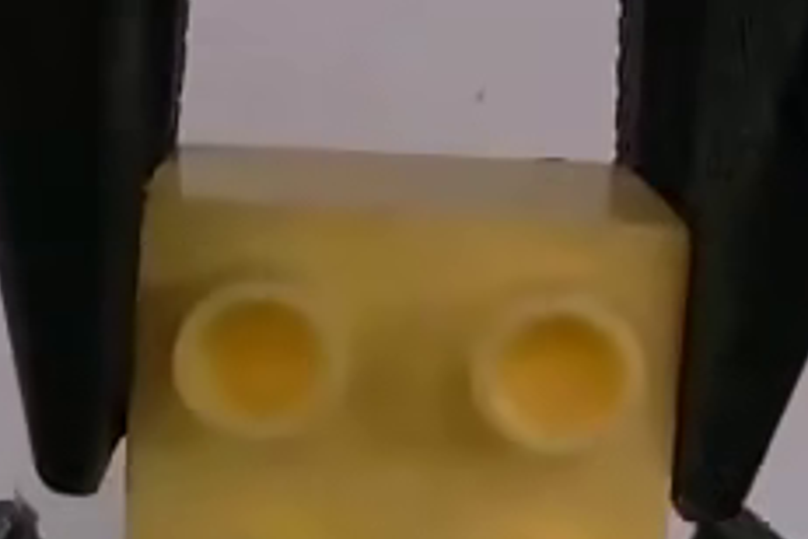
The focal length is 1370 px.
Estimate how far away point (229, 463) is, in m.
0.079
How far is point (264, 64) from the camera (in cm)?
33.1
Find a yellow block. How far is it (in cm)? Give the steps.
Location: (410, 355)
Endpoints: (126, 484), (665, 505)
Span in pixels = √((665 - 126)² + (505 - 484)²) = 539 px
Actual span ≈ 3.2 cm
Distance from the camera = focal length × actual span / span in pixels = 1370 × 3.2 / 539 = 8.1 cm
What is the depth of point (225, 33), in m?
0.334
